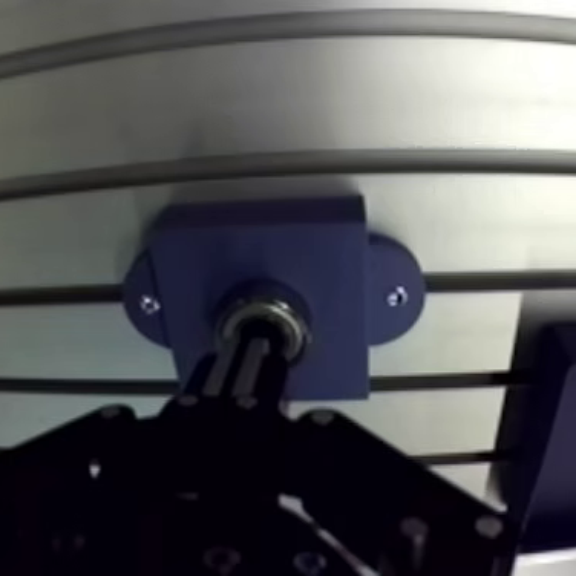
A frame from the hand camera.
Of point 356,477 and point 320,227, point 356,477 is higher.
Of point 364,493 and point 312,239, point 312,239 is lower.
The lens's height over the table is 20 centimetres.
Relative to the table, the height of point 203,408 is 10 centimetres.
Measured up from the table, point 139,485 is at 13 centimetres.
